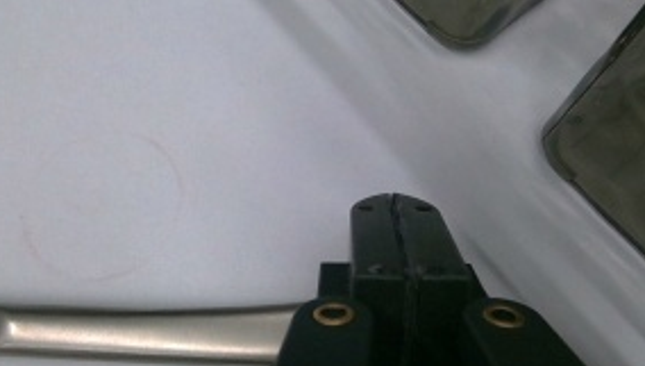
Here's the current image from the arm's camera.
Q1. What distance is the surface at (503, 57) from the camera at?
A1. ~0.136 m

Q2. Distance from the knife handle near (87, 326) to the surface at (614, 187)?
A2. ~0.123 m

Q3. Is the surface at (87, 155) nearer to the point the photo was taken from than the surface at (425, 285)?
A3. No

Q4. How far from the camera would you say the knife handle near (87, 326) is?
A4. ~0.111 m

